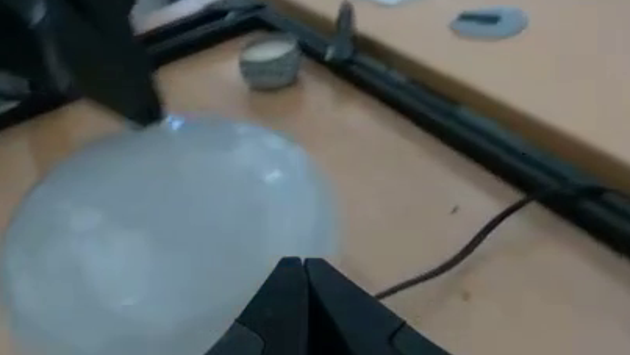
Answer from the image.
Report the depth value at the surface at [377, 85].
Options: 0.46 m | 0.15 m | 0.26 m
0.46 m
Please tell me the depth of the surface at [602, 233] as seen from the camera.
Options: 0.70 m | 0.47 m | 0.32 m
0.32 m
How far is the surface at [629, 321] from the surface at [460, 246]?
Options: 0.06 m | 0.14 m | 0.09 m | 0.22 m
0.09 m
